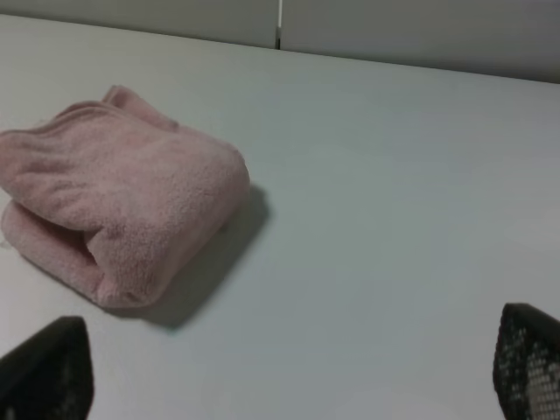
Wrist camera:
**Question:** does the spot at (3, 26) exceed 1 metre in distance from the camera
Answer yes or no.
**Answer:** No.

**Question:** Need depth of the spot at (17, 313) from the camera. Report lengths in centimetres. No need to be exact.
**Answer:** Approx. 41 centimetres.

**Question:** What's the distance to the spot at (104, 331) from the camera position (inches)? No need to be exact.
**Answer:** Approx. 16 inches.

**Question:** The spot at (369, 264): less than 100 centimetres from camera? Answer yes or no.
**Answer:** Yes.

